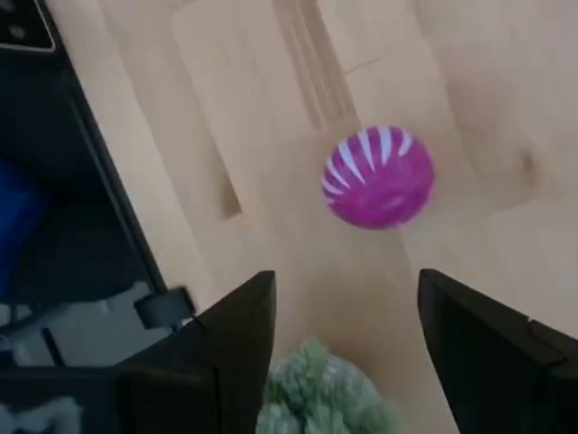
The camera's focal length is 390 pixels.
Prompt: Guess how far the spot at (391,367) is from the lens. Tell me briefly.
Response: About 9.6 in.

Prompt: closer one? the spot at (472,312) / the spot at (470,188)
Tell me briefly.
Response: The spot at (472,312), it seems.

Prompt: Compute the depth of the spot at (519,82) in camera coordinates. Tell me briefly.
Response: It's roughly 7.1 in from the lens.

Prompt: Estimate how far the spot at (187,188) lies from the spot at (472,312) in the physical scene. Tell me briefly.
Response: They're about 9.1 in apart.

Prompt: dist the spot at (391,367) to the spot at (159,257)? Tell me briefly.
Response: Around 7.3 in.

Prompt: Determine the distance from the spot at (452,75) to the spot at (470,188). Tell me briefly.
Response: The distance is about 2.3 in.

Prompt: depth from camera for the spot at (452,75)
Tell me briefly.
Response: The camera is 7.5 in from the spot at (452,75).

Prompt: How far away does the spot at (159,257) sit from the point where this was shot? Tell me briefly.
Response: Looks like 11.8 in.

